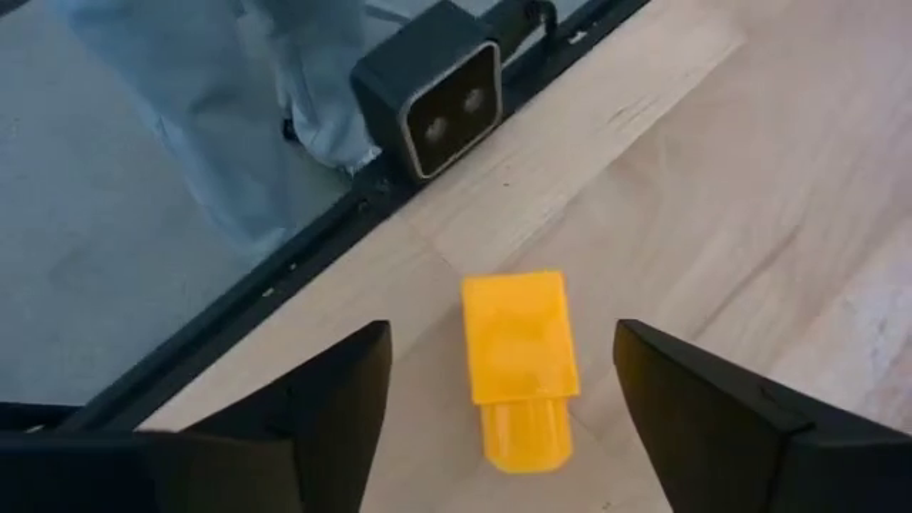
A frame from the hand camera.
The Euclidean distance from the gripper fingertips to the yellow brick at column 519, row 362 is 2.7 cm.
